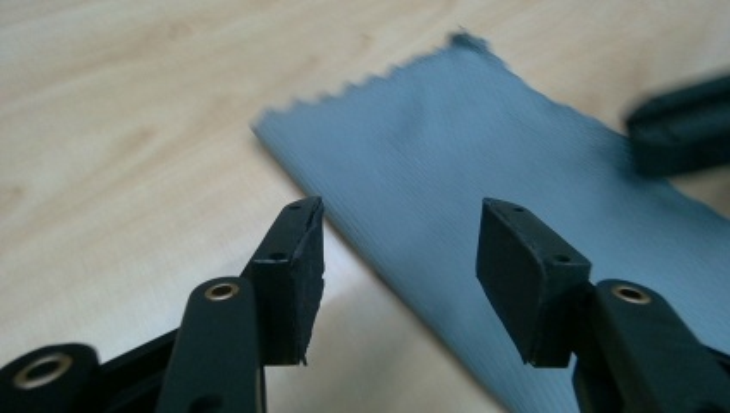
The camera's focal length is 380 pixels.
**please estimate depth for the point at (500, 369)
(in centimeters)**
11.7 centimeters

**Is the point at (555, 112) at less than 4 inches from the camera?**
No

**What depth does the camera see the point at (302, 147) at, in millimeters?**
159 millimeters

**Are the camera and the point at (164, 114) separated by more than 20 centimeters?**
No

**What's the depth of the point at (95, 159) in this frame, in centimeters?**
15.0 centimeters

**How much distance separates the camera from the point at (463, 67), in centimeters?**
19.0 centimeters

